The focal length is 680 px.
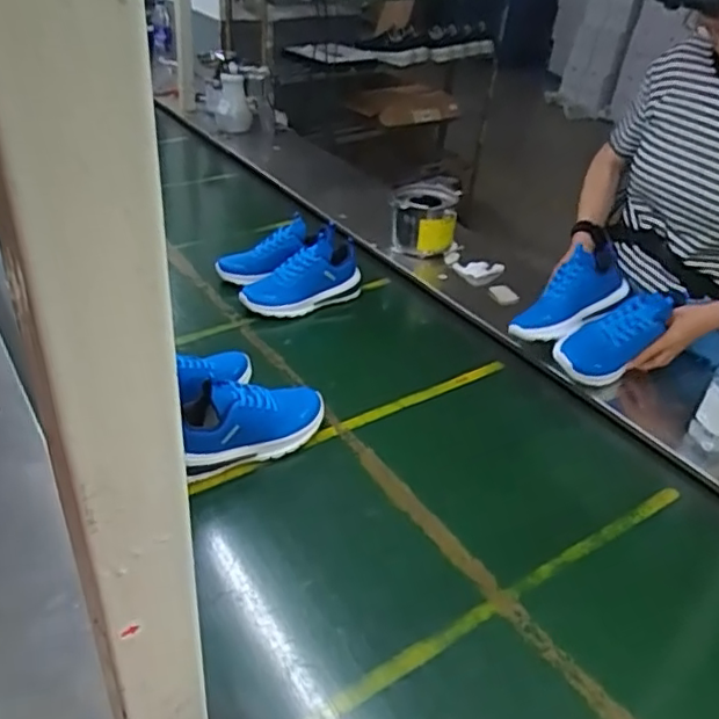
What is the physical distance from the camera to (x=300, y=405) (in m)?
1.031

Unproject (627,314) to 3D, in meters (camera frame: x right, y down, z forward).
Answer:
(0.442, -0.074, 1.148)

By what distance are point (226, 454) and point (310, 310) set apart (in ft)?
1.571

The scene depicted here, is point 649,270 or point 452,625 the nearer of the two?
point 452,625

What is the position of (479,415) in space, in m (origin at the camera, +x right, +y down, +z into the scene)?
(0.204, 0.096, 1.176)

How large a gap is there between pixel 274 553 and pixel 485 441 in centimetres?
43.8

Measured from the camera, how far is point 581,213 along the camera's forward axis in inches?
53.24

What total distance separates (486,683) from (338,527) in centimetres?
26.8

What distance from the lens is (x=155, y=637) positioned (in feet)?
0.943

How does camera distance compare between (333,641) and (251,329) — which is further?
(251,329)

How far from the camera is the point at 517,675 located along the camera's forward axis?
754 millimetres

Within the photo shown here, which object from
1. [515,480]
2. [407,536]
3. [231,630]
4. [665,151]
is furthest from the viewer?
[665,151]

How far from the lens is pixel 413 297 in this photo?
4.930ft

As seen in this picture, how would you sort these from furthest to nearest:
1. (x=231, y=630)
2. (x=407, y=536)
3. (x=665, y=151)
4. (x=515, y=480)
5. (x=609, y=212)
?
(x=609, y=212) > (x=665, y=151) > (x=515, y=480) > (x=407, y=536) > (x=231, y=630)

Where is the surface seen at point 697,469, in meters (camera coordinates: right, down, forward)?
(0.523, 0.170, 1.086)

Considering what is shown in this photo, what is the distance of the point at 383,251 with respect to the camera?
157.7 cm

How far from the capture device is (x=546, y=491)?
1119mm

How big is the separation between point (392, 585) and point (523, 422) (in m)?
0.445

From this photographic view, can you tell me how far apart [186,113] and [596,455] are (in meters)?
1.850

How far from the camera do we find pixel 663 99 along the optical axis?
1.220m

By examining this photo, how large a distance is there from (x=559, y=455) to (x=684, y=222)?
47.3 centimetres

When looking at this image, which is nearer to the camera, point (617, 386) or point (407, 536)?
point (407, 536)

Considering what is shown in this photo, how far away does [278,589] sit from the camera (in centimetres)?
82.4
